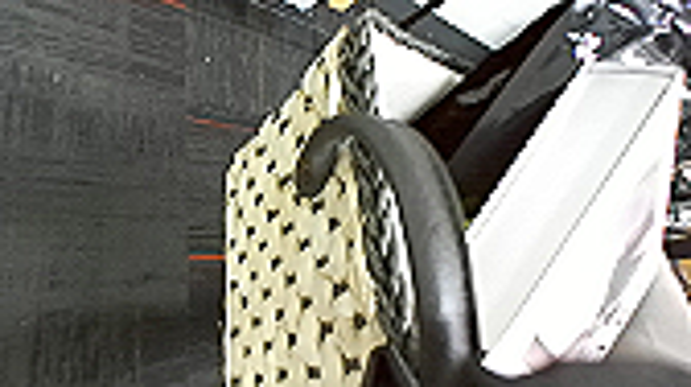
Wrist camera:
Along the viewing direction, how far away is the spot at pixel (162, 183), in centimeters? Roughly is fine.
approximately 67 centimeters

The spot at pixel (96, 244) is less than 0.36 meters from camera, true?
no

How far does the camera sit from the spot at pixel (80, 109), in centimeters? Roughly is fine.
approximately 60 centimeters

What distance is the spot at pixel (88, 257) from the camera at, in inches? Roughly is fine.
approximately 22 inches

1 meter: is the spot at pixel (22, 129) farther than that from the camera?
no

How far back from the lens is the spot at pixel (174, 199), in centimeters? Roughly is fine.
approximately 67 centimeters

